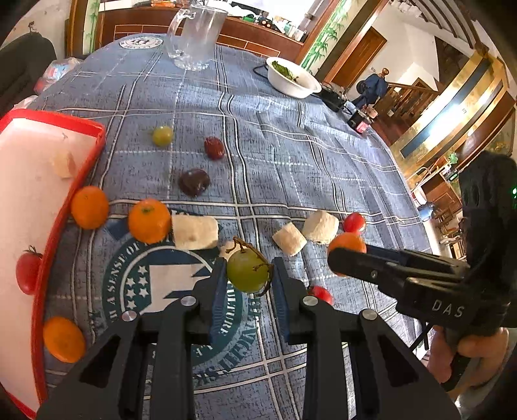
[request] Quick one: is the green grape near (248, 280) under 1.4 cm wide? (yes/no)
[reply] no
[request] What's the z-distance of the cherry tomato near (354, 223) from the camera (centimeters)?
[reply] about 23.5 cm
